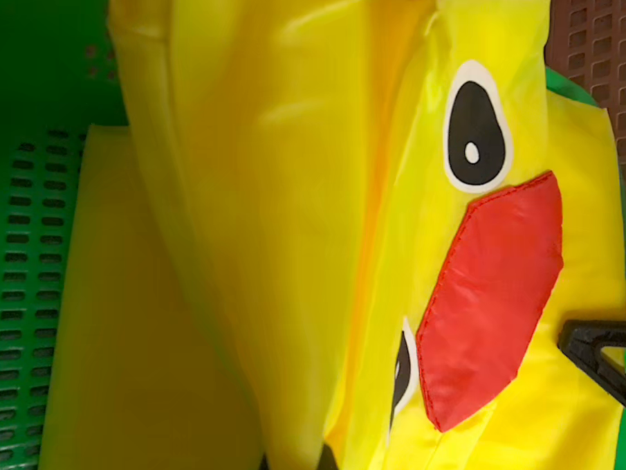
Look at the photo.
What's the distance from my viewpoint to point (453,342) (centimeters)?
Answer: about 20.7 cm
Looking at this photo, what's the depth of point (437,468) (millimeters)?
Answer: about 211 mm
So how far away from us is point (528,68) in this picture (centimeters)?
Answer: about 20.4 cm
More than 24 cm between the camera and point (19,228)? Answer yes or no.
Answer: no
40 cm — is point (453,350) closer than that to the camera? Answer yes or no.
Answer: yes
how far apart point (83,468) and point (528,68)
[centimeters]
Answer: about 23.5 cm
